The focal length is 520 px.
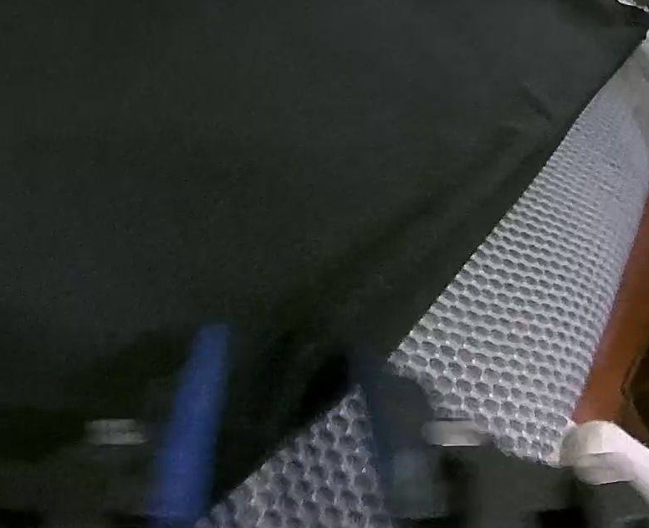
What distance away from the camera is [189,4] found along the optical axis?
0.153 m

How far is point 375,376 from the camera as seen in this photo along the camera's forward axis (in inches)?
4.14

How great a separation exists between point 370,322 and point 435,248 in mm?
37

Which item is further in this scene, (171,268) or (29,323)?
(171,268)

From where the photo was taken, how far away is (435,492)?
7.5 cm

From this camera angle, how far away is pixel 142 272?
0.402ft

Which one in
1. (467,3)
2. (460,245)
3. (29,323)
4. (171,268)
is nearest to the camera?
(29,323)

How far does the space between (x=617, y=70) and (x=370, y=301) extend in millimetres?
273

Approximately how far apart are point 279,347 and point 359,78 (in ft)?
0.329

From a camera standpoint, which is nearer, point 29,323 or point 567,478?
point 567,478

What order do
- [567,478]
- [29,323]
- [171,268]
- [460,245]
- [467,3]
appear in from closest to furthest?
1. [567,478]
2. [29,323]
3. [171,268]
4. [460,245]
5. [467,3]

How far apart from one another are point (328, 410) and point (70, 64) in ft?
0.401

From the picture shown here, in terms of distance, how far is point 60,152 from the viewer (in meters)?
0.120

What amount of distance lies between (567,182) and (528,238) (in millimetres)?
47

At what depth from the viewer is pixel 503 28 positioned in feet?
0.758

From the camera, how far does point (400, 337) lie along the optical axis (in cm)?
15.2

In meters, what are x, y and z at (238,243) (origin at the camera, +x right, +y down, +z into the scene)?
(-0.023, -0.005, 0.138)

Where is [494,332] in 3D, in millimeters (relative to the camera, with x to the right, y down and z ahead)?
(58, 24, 170)

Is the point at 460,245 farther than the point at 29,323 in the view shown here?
Yes

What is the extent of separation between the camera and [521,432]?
159mm

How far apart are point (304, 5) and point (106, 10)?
0.075 metres

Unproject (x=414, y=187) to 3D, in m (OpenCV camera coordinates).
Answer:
(0.031, -0.025, 0.171)

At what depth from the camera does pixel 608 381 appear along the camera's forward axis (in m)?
1.154
